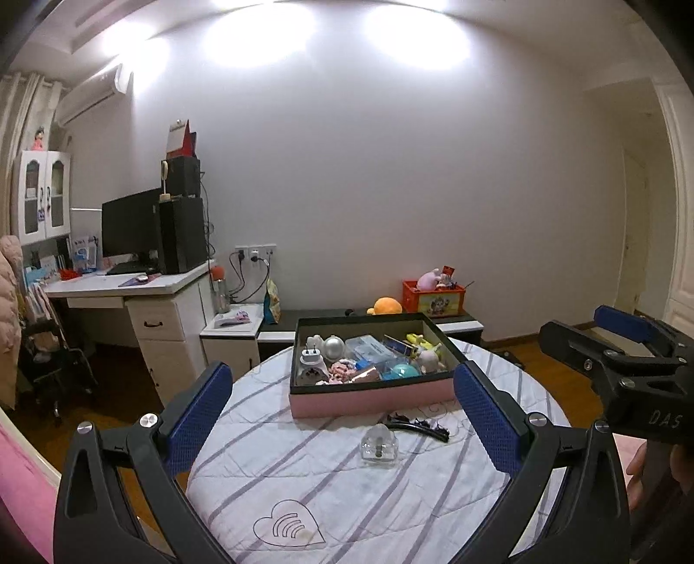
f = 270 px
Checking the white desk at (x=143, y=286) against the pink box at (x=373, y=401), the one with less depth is the pink box.
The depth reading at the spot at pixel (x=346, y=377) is 40 cm.
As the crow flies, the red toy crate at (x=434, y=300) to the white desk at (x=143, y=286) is 141 cm.
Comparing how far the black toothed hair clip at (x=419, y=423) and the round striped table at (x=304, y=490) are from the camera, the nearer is the round striped table.
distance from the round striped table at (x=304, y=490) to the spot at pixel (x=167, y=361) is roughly 110 cm
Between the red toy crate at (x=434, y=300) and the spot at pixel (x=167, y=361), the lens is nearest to the spot at pixel (x=167, y=361).
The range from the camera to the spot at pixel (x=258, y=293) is 148 cm.
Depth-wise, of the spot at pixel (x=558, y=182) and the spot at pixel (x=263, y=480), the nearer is the spot at pixel (x=263, y=480).
